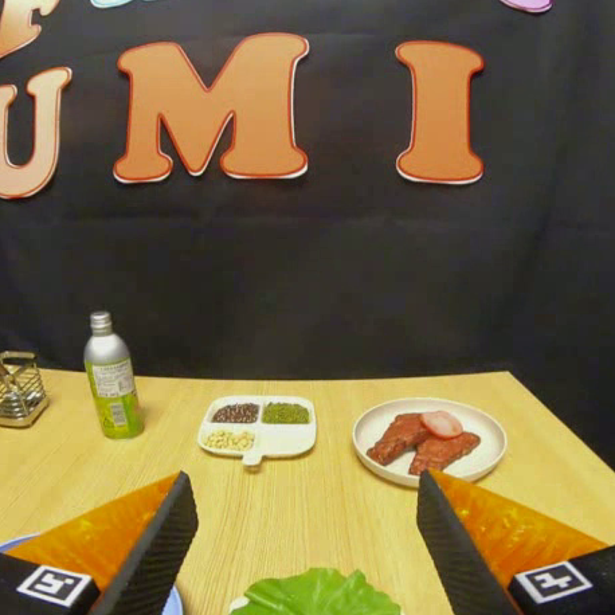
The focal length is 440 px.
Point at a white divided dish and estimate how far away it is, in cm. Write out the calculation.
Pixel: (259, 429)
Edge pixels: (199, 430), (316, 430)
Apparent span = 316 - 199 = 117 px
Actual span ≈ 15.7 cm
Depth = focal length * actual span / apparent span = 440 * 15.7 / 117 = 59.0 cm
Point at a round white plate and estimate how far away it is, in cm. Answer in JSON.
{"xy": [430, 439], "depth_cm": 50.9}
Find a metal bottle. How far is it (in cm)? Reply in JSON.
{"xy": [113, 376], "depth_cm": 51.5}
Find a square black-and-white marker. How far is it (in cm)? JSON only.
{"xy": [53, 583], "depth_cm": 6.1}
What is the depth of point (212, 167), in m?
0.729
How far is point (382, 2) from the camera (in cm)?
61.6
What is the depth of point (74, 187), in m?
0.765
